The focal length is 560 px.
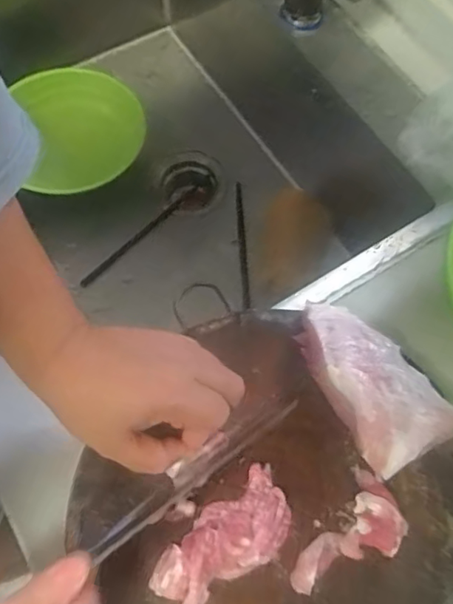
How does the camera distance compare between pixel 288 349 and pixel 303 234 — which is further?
pixel 303 234

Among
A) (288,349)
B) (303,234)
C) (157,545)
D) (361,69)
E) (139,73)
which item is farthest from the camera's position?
(139,73)

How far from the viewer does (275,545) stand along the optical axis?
376 millimetres

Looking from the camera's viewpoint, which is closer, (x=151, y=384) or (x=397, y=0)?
(x=151, y=384)

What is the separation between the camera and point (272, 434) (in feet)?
1.35

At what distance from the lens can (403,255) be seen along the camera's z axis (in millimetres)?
505

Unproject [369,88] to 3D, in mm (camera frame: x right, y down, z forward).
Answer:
(150, -223, 568)

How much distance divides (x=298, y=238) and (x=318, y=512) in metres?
0.39

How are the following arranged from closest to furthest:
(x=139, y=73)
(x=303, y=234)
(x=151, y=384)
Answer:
(x=151, y=384), (x=303, y=234), (x=139, y=73)

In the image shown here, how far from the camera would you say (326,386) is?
0.40 m

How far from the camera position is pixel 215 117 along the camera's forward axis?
81.4 centimetres

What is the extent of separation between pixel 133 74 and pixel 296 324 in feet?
1.91

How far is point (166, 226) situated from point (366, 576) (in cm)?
50.1

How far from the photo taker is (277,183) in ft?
2.47

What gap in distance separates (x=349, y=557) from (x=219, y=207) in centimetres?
49.1

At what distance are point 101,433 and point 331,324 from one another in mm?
177

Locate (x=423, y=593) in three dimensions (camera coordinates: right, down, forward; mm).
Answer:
(128, 188, 370)

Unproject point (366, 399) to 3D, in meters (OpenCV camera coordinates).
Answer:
(0.093, 0.065, 0.374)

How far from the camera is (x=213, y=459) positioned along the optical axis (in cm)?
39.9

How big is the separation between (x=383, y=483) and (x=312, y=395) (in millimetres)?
76

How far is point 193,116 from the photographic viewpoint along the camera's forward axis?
816mm

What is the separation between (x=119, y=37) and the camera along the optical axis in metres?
0.87

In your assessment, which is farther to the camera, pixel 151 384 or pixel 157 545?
pixel 157 545
